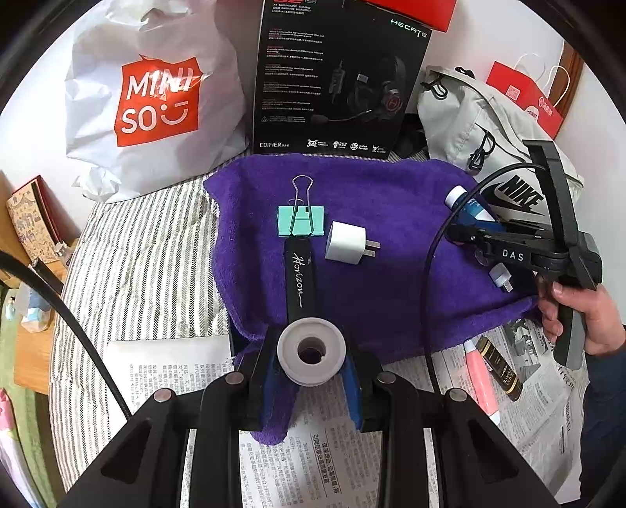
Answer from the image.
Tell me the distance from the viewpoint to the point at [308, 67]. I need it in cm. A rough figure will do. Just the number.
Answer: 20
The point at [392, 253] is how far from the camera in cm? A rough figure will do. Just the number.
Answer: 22
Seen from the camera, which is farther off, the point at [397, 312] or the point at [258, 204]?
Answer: point at [258, 204]
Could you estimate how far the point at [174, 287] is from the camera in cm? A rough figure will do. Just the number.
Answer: 18
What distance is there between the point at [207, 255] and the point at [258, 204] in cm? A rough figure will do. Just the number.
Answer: 7
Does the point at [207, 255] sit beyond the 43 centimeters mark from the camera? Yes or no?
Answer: No.
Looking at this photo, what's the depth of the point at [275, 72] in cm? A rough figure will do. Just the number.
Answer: 20
